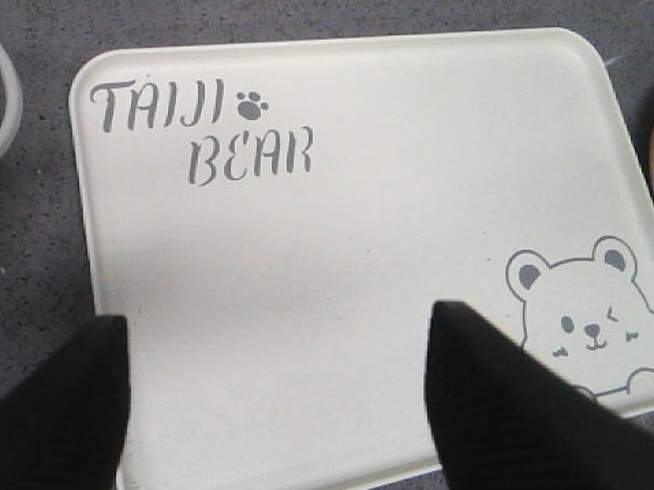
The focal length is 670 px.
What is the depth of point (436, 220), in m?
0.425
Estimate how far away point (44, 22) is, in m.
0.396
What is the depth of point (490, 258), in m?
0.428
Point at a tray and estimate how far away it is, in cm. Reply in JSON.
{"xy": [286, 197], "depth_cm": 40.2}
